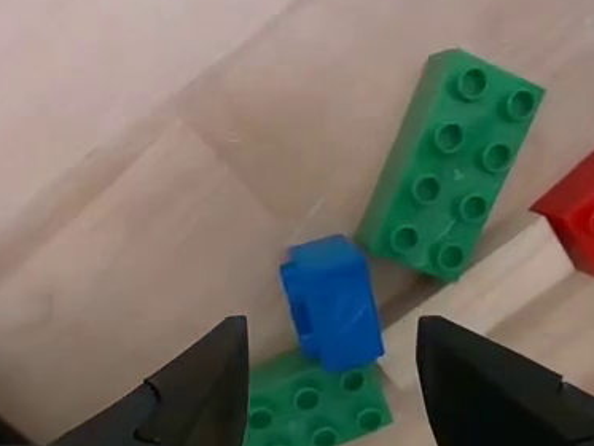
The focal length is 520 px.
- In the camera image, does the pale bar fail to be on the gripper's left?
= yes
- On a round trip from its current spot to the pale bar and back, does the gripper's return leg head left in the camera view?
= yes
- Which way would a fan aimed from the long green block at 453,164 at the small blue block at 333,301 push the air, left or right as seen by the camera?
= left
